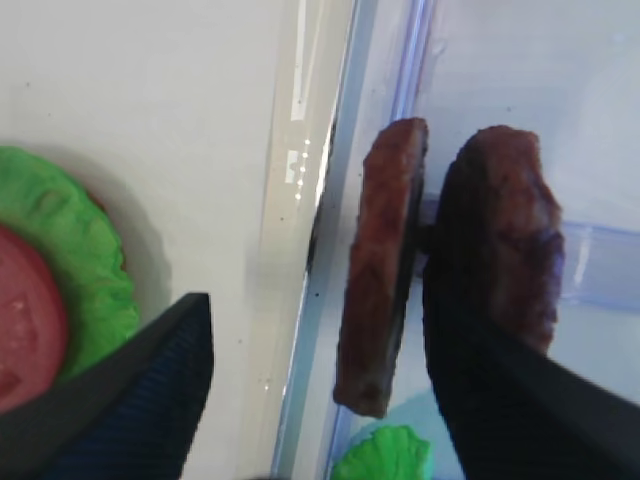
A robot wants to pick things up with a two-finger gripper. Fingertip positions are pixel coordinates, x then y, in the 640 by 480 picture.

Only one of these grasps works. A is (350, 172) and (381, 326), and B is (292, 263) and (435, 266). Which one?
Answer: B

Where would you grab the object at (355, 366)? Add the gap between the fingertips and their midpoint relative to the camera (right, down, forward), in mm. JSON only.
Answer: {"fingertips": [[306, 246], [422, 262]], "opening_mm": 35, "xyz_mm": [12, 9, 146]}

